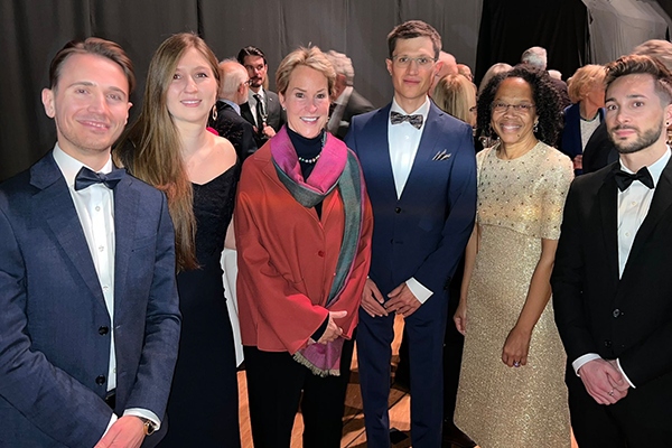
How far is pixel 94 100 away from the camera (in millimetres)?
1509

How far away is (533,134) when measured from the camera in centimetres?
230

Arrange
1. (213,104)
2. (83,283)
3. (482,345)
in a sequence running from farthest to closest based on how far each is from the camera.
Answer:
(482,345) > (213,104) > (83,283)

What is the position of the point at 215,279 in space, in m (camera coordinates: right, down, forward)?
(-0.43, 0.20, 2.07)

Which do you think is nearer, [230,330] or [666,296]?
[666,296]

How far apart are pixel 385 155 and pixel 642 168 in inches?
37.2

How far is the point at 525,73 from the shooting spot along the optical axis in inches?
89.5

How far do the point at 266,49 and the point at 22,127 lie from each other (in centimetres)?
275

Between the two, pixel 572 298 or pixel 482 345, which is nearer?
pixel 572 298

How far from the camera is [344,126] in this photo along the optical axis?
4105 mm

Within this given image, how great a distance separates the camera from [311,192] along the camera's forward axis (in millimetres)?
2033

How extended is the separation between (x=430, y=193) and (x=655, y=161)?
0.81 metres

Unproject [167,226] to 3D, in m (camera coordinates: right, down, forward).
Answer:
(-0.50, 0.01, 1.71)

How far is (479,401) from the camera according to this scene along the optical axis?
249cm

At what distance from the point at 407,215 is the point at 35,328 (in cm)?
142

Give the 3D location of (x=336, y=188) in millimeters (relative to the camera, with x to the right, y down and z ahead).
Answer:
(2, -130, 2148)

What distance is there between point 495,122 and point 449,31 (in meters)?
7.11

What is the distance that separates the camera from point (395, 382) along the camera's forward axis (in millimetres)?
3604

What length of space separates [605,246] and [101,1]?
12.0ft

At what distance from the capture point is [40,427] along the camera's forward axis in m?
1.38

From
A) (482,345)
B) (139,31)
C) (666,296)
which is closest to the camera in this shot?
(666,296)

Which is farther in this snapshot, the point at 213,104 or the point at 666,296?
the point at 213,104

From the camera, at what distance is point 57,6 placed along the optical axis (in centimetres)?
371
